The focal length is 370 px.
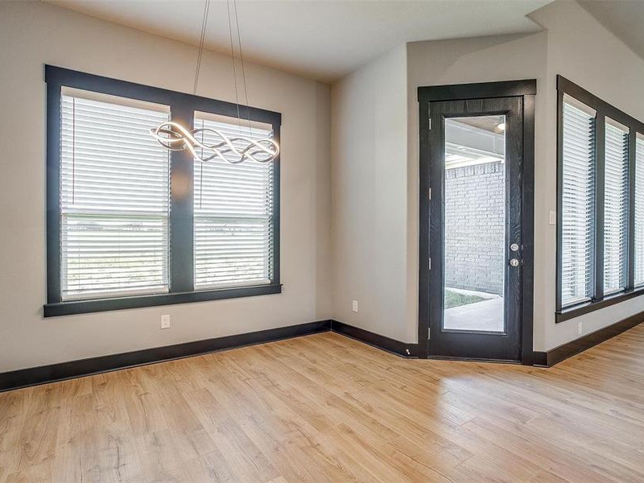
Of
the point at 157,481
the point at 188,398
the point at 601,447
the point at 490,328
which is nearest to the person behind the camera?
the point at 157,481

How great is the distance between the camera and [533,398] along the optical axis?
2.74 m

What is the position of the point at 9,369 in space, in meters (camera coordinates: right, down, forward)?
(-2.38, 0.98, 2.69)

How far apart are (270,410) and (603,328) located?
379 cm

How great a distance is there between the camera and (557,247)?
11.5ft

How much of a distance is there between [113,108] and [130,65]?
0.43 meters

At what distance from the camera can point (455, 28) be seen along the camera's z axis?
327 centimetres

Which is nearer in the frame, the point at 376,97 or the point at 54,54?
the point at 54,54

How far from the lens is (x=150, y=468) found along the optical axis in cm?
186

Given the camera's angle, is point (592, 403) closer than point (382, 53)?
Yes

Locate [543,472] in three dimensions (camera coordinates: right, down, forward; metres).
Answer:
(1.11, 1.16, 1.90)

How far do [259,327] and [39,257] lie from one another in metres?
2.13

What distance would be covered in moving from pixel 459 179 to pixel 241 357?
2.71 meters

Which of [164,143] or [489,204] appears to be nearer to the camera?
[164,143]

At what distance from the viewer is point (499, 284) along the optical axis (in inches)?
138

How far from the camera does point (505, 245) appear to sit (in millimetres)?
3466

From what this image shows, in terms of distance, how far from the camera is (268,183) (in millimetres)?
4083

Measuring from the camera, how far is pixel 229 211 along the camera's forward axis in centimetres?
381

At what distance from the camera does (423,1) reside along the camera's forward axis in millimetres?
2880

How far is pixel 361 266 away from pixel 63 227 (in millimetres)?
2871

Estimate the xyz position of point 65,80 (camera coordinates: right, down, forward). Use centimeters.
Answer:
(-209, -131, 290)

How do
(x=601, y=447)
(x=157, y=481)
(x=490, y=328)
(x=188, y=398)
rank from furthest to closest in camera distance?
(x=490, y=328), (x=188, y=398), (x=601, y=447), (x=157, y=481)

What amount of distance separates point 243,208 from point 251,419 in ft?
7.19
